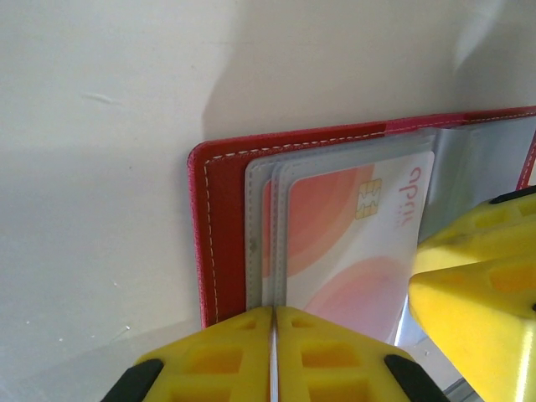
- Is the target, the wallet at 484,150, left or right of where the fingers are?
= right
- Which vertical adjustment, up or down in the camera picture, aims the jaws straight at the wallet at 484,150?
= up
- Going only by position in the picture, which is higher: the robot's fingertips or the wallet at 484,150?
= the wallet at 484,150
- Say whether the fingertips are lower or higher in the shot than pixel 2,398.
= higher
